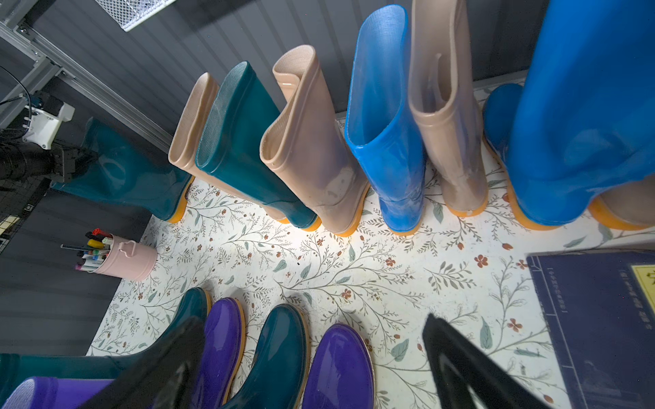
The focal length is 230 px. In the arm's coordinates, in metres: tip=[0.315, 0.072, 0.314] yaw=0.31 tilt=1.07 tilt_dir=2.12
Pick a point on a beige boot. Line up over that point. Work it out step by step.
Beige boot: pixel (303, 149)
Spot straight below the gripper: (402, 349)
Offset right in the picture ≈ -0.047 m
Offset up in the picture ≈ 0.168 m
Picture right, in the arm's axes = (cos(yaw), sin(yaw)) = (cos(0.31), sin(0.31)) = (0.952, 0.305)
Picture up, in the arm's axes = (-sin(yaw), cos(yaw)) = (-0.305, 0.952)
Move = offset right × picture right + offset up × picture up = -0.047 × (0.952, 0.305) + 0.168 × (-0.305, 0.952) = (-0.096, 0.146) m
Goal = tip + move = (0.315, 0.072) + (-0.096, 0.146) = (0.219, 0.218) m
Distance to move = √((-0.096)² + 0.146²) = 0.175 m
Lined up before moving (within 0.02 m)? 0.175 ≥ 0.02, so no
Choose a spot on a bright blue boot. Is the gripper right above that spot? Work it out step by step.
Bright blue boot: pixel (569, 130)
Spot straight below the gripper: (402, 349)
Offset right in the picture ≈ 0.205 m
Offset up in the picture ≈ 0.170 m
Picture right, in the arm's axes = (cos(yaw), sin(yaw)) = (cos(0.31), sin(0.31)) = (0.952, 0.305)
Picture up, in the arm's axes = (-sin(yaw), cos(yaw)) = (-0.305, 0.952)
Move = offset right × picture right + offset up × picture up = 0.205 × (0.952, 0.305) + 0.170 × (-0.305, 0.952) = (0.143, 0.224) m
Goal = tip + move = (0.315, 0.072) + (0.143, 0.224) = (0.458, 0.296) m
Distance to move = √(0.143² + 0.224²) = 0.266 m
Lined up (within 0.02 m)? 0.266 ≥ 0.02, so no
